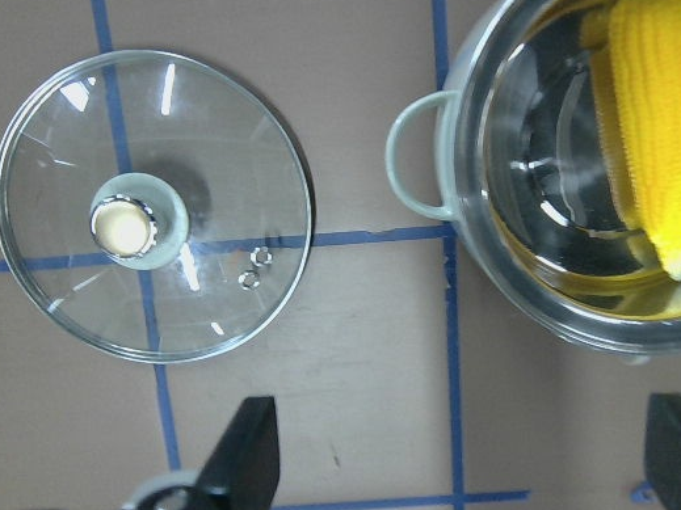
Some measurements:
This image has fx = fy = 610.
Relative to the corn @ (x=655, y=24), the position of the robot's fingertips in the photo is lower.
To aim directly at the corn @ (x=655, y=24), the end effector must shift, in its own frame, up.
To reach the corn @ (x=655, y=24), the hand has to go right.
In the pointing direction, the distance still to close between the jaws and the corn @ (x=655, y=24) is 22.8 cm.
